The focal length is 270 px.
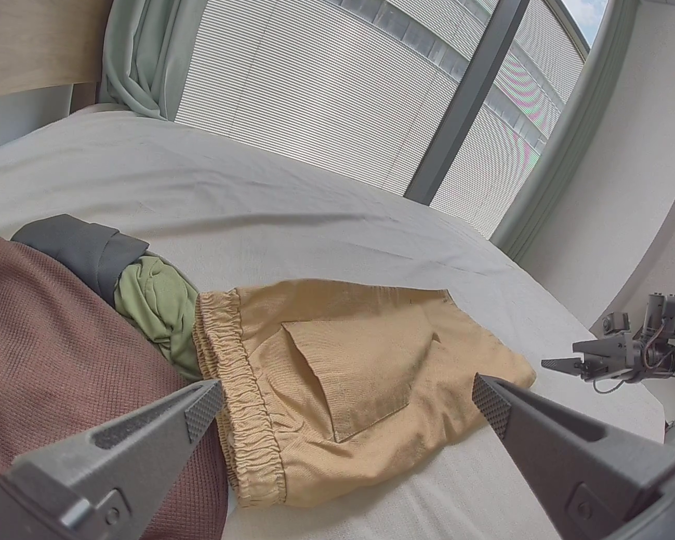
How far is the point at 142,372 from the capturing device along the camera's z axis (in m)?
0.166

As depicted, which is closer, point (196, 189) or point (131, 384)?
point (131, 384)

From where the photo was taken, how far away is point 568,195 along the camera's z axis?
1556mm

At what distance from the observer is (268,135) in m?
1.061

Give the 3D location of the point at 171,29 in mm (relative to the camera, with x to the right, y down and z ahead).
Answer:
(-566, -790, 602)

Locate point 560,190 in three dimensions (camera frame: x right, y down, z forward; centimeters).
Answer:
(165.0, -55.5, 156.3)

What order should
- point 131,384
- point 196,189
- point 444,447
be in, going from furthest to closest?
point 196,189
point 444,447
point 131,384

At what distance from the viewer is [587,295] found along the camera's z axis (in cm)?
143.9

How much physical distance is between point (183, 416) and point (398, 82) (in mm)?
1422

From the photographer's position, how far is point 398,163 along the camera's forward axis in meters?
1.369

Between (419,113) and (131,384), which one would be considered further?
(419,113)

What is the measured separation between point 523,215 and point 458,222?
62.0cm

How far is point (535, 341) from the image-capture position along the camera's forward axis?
21.34 inches

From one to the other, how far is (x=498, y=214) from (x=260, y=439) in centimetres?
200.9

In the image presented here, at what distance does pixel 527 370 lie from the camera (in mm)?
372

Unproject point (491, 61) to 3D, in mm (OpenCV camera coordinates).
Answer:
(801, -1063, 1025)

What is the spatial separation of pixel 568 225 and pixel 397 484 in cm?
218.8

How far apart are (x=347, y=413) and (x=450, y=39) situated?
160.7 centimetres

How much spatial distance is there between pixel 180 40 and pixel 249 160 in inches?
20.95

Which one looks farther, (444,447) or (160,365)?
(444,447)

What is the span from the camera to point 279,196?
622 mm

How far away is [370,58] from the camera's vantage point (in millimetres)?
978

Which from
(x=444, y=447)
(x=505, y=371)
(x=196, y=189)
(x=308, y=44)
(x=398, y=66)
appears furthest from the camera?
(x=398, y=66)
